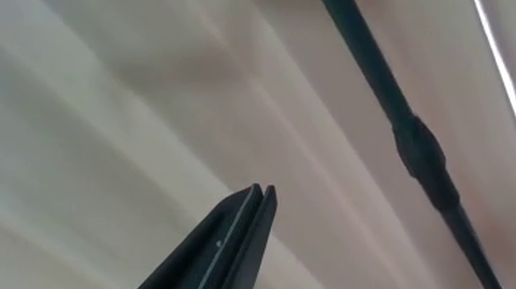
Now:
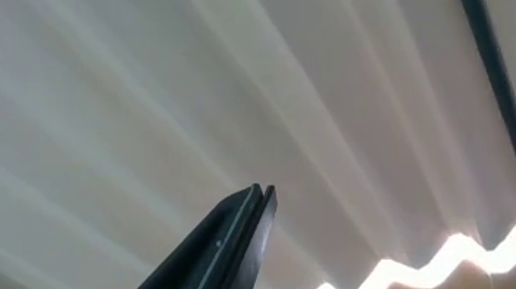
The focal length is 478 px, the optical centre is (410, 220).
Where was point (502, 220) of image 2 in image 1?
out of view
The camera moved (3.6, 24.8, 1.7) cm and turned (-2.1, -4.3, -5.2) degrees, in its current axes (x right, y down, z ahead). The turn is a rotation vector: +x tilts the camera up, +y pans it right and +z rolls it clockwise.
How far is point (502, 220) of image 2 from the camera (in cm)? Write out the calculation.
In image 1: out of view, so can't triangulate
Estimated depth ≈ 104.8 cm
